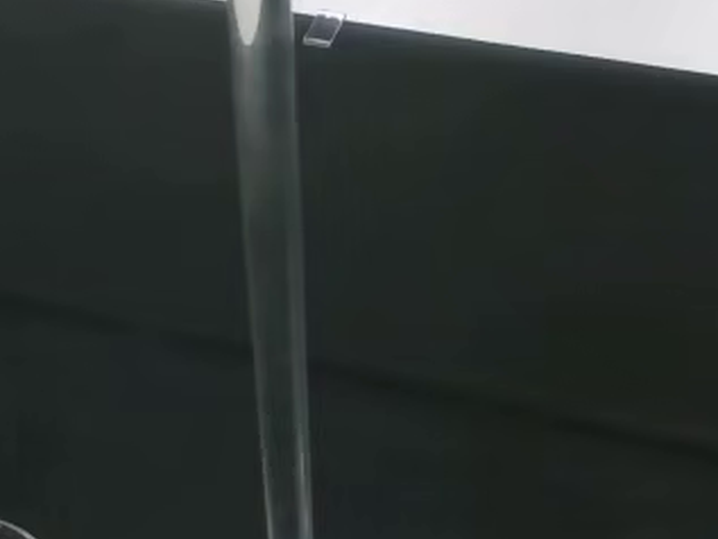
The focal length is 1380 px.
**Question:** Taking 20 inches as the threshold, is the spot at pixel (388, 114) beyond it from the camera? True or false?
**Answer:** true

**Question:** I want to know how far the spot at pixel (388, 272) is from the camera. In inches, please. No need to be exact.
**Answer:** 25 inches

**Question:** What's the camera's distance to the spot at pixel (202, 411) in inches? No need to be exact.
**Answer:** 22 inches

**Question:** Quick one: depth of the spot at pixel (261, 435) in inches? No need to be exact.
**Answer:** 21 inches

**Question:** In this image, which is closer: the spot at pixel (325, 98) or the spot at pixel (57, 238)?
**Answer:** the spot at pixel (57, 238)

